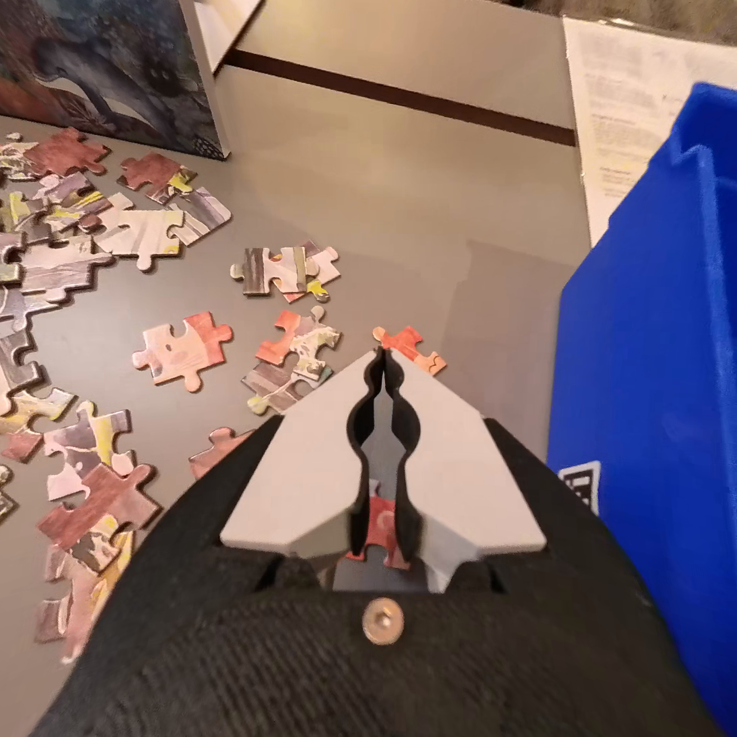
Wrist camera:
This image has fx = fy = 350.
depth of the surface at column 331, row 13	31 centimetres
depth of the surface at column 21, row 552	14 centimetres
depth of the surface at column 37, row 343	18 centimetres
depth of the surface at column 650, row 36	32 centimetres
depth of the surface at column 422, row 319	20 centimetres
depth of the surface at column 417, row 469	8 centimetres
